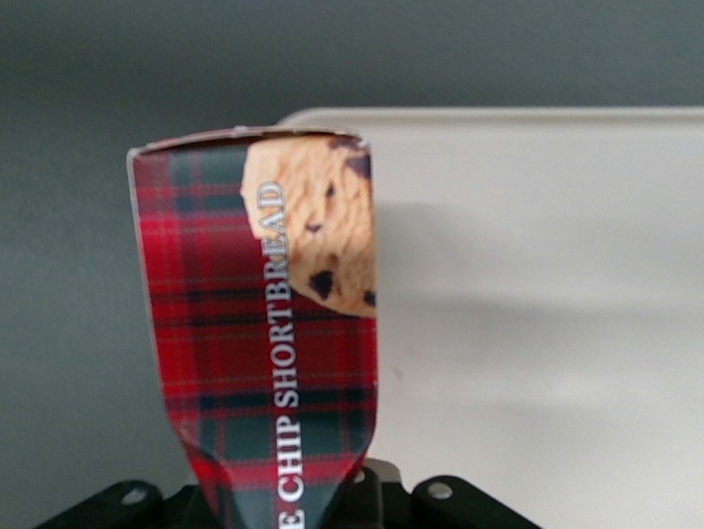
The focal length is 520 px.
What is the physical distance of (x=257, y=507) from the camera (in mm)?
86

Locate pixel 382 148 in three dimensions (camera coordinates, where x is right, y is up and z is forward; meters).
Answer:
(0.013, 0.051, 0.227)

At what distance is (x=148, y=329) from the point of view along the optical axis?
0.770 ft

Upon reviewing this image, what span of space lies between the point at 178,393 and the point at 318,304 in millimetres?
28

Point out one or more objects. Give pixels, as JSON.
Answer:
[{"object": "tray", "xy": [571, 339]}]

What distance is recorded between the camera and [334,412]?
0.287 feet

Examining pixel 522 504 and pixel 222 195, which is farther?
pixel 522 504

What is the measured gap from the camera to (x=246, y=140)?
81 mm

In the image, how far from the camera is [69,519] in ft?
0.329

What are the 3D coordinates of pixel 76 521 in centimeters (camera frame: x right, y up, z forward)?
(-5.4, -5.1, 9.9)

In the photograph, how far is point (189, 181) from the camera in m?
0.080

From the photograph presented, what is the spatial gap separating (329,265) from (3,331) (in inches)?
8.53

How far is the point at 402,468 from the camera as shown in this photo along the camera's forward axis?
0.230 m

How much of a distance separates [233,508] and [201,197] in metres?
0.053

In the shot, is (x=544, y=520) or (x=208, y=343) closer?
(x=208, y=343)

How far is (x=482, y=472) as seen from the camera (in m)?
0.233

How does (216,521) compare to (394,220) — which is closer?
(216,521)

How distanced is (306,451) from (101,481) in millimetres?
197
